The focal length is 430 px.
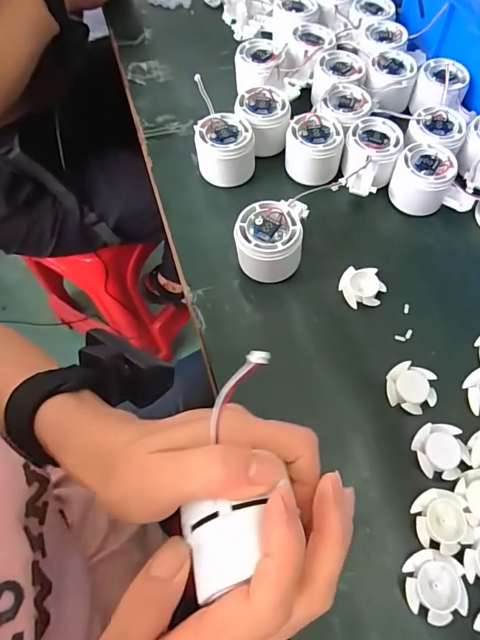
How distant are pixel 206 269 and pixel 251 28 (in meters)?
0.374

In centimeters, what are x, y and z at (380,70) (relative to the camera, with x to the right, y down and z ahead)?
(16.3, -28.6, 45.7)

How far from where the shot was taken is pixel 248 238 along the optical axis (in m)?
0.362

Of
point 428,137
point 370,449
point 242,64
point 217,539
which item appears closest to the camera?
point 217,539

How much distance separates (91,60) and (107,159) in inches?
5.43

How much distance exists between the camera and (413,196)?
39.9cm

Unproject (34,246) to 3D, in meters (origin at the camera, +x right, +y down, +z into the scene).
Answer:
(-0.324, -0.123, 0.728)

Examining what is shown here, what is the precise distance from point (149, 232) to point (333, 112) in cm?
38.1

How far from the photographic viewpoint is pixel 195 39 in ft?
1.834

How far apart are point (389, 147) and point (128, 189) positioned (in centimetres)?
40.9

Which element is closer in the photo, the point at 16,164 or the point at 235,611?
the point at 235,611

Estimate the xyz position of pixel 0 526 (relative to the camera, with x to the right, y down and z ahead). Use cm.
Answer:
(-10.8, 9.4, 21.8)

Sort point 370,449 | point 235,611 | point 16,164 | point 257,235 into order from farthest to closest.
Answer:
point 16,164 > point 257,235 > point 370,449 > point 235,611

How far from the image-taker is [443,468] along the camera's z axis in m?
0.308

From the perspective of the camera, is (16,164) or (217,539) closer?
(217,539)

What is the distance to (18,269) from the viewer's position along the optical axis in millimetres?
1287

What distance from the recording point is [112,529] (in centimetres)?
40.6

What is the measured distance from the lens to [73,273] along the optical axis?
34.26 inches

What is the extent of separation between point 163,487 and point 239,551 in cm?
4.2

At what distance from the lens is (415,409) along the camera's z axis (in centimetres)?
33.3

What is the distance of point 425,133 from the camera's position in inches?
16.08

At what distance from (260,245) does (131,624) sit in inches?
10.25

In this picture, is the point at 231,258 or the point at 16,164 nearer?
the point at 231,258
